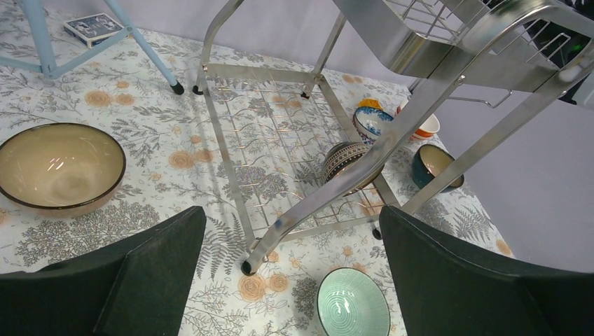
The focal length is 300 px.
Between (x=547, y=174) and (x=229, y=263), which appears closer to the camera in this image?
(x=229, y=263)

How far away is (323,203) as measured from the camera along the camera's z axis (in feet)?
1.027

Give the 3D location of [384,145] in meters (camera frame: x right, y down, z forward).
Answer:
(0.078, -0.023, 0.273)

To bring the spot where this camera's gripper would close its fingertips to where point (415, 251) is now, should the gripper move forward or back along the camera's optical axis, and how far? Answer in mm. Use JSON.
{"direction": "back", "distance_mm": 42}

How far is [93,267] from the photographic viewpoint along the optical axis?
72 millimetres

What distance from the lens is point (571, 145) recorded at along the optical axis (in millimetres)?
667

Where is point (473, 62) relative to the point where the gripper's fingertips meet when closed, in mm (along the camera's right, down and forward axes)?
(125, -95, 59)

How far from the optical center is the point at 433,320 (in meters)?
0.093

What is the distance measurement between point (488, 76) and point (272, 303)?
1.228 feet

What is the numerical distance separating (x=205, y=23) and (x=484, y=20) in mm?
650

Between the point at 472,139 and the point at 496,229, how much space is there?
0.900ft

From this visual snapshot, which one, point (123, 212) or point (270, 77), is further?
point (270, 77)

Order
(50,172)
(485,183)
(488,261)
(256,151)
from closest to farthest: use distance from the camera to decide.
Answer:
(488,261)
(50,172)
(256,151)
(485,183)

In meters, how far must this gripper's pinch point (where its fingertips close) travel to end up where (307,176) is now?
0.444

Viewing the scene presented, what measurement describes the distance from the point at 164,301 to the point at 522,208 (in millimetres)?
893

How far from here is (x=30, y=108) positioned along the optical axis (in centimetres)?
45.5

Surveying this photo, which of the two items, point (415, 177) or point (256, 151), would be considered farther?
point (415, 177)

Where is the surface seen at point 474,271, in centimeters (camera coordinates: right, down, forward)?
(4.2, 2.4, 7.1)

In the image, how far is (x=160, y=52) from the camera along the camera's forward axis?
645 mm

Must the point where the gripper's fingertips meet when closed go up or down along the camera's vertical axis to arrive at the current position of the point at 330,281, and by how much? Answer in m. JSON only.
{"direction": "down", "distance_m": 0.137}

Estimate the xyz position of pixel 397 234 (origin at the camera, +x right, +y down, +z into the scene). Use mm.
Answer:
(41, 26, 124)

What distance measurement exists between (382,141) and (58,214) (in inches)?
14.48

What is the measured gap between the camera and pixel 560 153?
686 millimetres

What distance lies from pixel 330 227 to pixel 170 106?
374 millimetres

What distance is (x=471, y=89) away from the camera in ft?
2.863

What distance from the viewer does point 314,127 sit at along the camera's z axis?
69.5cm

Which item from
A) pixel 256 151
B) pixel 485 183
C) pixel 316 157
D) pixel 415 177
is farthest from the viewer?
pixel 485 183
